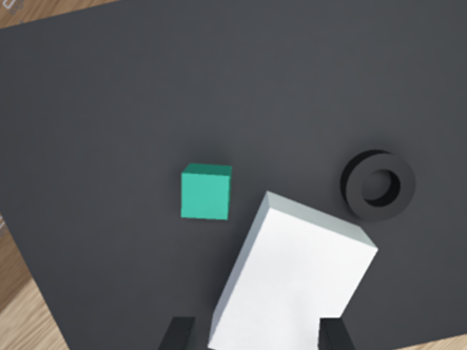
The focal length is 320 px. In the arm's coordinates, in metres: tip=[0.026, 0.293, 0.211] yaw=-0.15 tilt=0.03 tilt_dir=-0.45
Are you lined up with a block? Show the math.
Block: at (206, 191)
Where the gripper would land: (254, 205)
Gap right in the picture ~ -0.036 m
Gap up in the picture ~ 0.022 m
Picture right, in the arm's axes = (cos(yaw), sin(yaw)) = (cos(-0.15), sin(-0.15)) = (0.989, -0.149)
Picture up, in the arm's axes = (-sin(yaw), cos(yaw)) = (0.149, 0.989)
Move = gap right * picture right + gap up * picture up = -0.036 * (0.989, -0.149) + 0.022 * (0.149, 0.989) = (-0.032, 0.027) m
Goal = tip + move = (0.026, 0.293) + (-0.032, 0.027) = (-0.006, 0.320) m
Distance to move = sqrt((-0.032)**2 + 0.027**2) = 0.042 m
Lined up (within 0.02 m)? 0.042 >= 0.02, so no
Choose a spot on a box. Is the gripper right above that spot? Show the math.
Box: at (288, 284)
Where the gripper would land: (254, 205)
Gap right in the picture ~ 0.027 m
Gap up in the picture ~ -0.050 m
Picture right, in the arm's axes = (cos(yaw), sin(yaw)) = (cos(-0.15), sin(-0.15)) = (0.989, -0.149)
Picture up, in the arm's axes = (-sin(yaw), cos(yaw)) = (0.149, 0.989)
Move = gap right * picture right + gap up * picture up = 0.027 * (0.989, -0.149) + (-0.050) * (0.149, 0.989) = (0.019, -0.053) m
Goal = tip + move = (0.026, 0.293) + (0.019, -0.053) = (0.045, 0.240) m
Distance to move = sqrt(0.019**2 + (-0.053)**2) = 0.056 m
Lined up (within 0.02 m)? 0.056 >= 0.02, so no
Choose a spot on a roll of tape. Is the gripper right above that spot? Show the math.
Roll of tape: at (394, 192)
Where the gripper would land: (254, 205)
Gap right in the picture ~ 0.117 m
Gap up in the picture ~ 0.016 m
Picture right, in the arm's axes = (cos(yaw), sin(yaw)) = (cos(-0.15), sin(-0.15)) = (0.989, -0.149)
Picture up, in the arm's axes = (-sin(yaw), cos(yaw)) = (0.149, 0.989)
Move = gap right * picture right + gap up * picture up = 0.117 * (0.989, -0.149) + 0.016 * (0.149, 0.989) = (0.118, -0.002) m
Goal = tip + move = (0.026, 0.293) + (0.118, -0.002) = (0.144, 0.291) m
Distance to move = sqrt(0.118**2 + (-0.002)**2) = 0.118 m
Lined up (within 0.02 m)? 0.118 >= 0.02, so no
